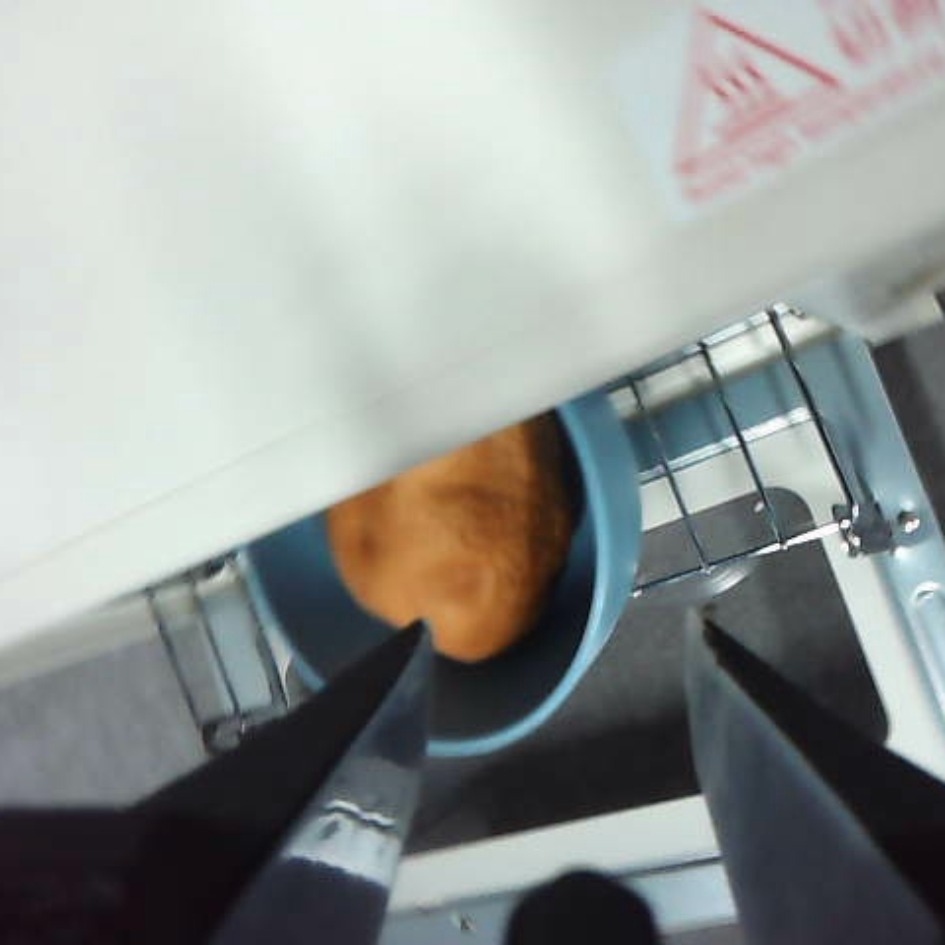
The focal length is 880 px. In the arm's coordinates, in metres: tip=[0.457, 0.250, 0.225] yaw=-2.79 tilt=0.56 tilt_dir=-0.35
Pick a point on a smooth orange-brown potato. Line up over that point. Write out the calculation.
Smooth orange-brown potato: pixel (457, 538)
Going straight down, the gripper lands at: (814, 534)
Error right in the image ≈ -0.065 m
Error up in the image ≈ 0.006 m
Image right, in the arm's axes = (cos(yaw), sin(yaw)) = (cos(-2.79), sin(-2.79)) = (-0.939, -0.344)
Image up, in the arm's axes = (-sin(yaw), cos(yaw)) = (0.344, -0.939)
Move = error right · image right + error up · image up = -0.065 · (-0.939, -0.344) + 0.006 · (0.344, -0.939) = (0.063, 0.017) m
Goal = tip + move = (0.457, 0.250) + (0.063, 0.017) = (0.520, 0.267) m
Distance to move = √(0.063² + 0.017²) = 0.065 m
Lined up already (within 0.02 m)? 0.065 ≥ 0.02, so no
